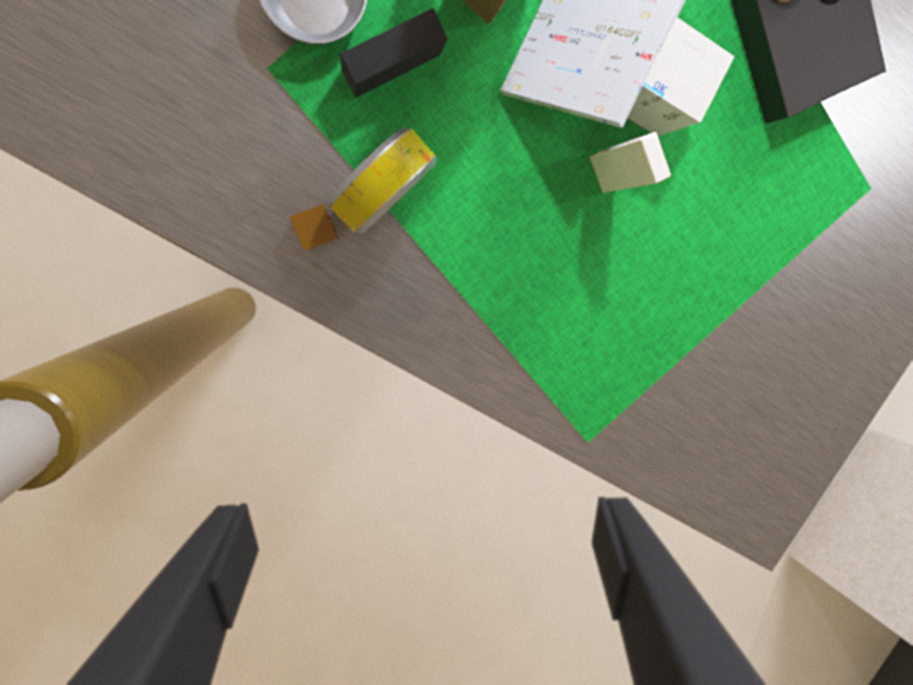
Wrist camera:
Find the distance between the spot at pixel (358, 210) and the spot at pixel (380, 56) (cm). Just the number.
11.8
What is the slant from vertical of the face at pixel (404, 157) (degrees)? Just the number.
63
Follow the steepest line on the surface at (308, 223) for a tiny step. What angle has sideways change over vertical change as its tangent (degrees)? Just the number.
90
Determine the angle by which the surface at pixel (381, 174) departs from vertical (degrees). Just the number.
88
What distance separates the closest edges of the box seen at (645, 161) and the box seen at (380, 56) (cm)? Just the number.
15.3
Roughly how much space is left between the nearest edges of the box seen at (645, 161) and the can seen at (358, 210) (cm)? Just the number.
14.4
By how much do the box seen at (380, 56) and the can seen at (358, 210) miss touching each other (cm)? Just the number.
4.2
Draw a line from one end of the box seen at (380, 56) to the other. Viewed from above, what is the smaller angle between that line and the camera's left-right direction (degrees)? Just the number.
27
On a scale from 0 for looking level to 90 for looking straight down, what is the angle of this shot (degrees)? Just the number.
75
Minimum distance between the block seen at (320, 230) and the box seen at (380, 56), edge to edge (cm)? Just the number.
8.9
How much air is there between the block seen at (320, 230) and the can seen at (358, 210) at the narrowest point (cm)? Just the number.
0.7
